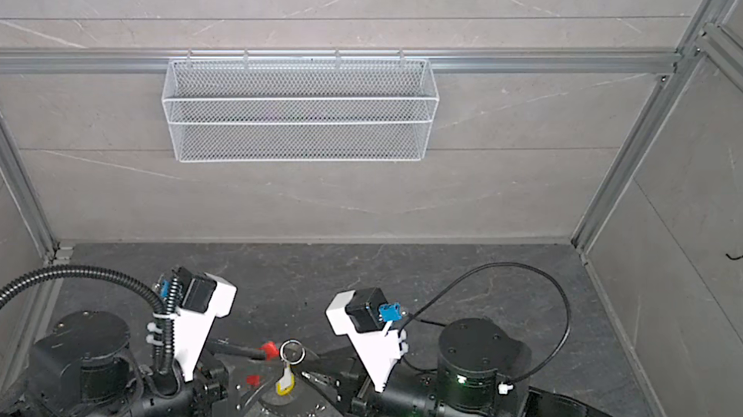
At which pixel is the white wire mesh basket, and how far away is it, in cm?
(378, 115), 90.0 cm
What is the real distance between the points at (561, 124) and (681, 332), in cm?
42.8
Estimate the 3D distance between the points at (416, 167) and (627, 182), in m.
0.417
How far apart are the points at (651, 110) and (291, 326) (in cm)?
75.6
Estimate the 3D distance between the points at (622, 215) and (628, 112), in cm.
23.5
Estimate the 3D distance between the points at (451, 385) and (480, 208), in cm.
83.1
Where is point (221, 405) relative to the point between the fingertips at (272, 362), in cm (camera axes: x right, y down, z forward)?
-4.2, 2.9, -7.0
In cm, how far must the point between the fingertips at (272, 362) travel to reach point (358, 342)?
10.5
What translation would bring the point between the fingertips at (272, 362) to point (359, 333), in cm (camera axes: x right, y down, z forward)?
8.0, -3.5, -6.7
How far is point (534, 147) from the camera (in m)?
1.082
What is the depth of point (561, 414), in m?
0.471
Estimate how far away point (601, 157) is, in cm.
110.6
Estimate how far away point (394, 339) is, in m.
0.501
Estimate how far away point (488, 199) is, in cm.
117.5
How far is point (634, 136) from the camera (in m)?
1.044
